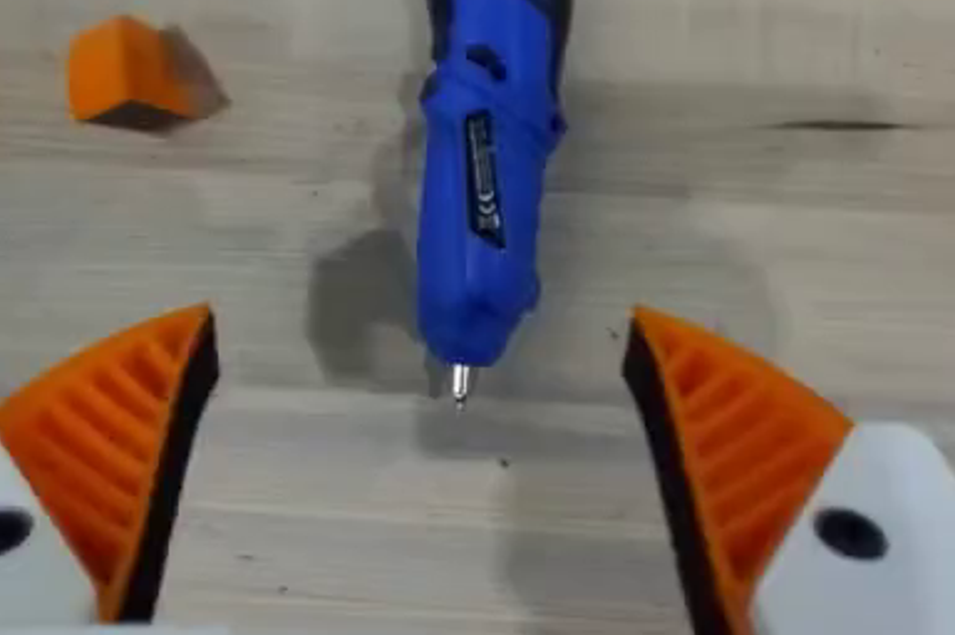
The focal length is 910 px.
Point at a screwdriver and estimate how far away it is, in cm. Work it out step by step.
Position in the image: (492, 115)
Opposite edges: (422, 117), (563, 123)
Apparent size = √((563 − 422)² + (123 − 117)²) = 141 px
Real size ≈ 5.4 cm
Distance from the camera = focal length × real size ÷ apparent size = 910 × 5.4 ÷ 141 = 34.9 cm
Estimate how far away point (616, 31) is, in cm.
36.7
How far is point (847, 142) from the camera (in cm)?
36.9
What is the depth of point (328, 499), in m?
0.393
